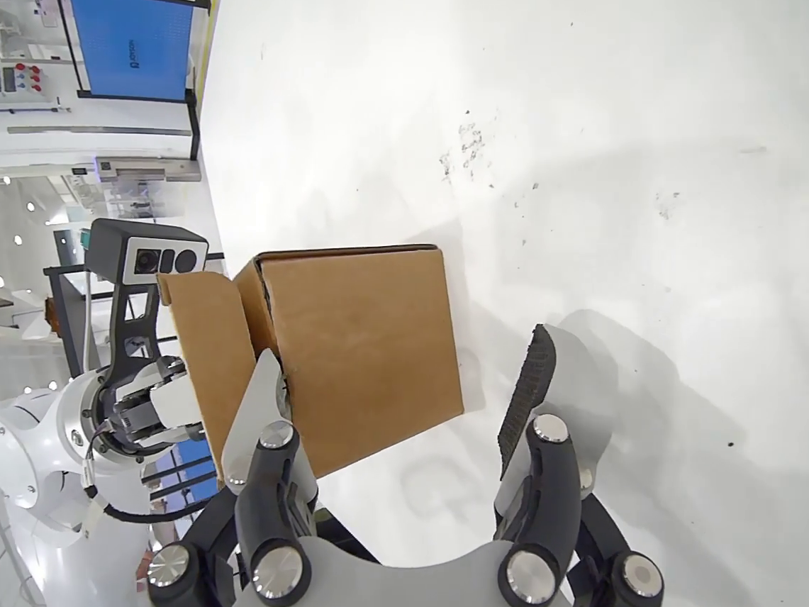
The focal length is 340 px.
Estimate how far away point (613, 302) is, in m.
0.100
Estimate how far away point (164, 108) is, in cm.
283.7
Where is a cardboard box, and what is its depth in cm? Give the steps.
Pixel: (356, 326)
Edge pixels: (191, 379), (454, 342)
Size in pixels = sqrt((454 - 191)^2 + (379 - 342)^2) = 266 px
Physical size: about 10.6 cm
Depth = focal length * physical size / size in pixels = 340 * 10.6 / 266 = 13.5 cm
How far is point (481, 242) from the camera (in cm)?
13.9
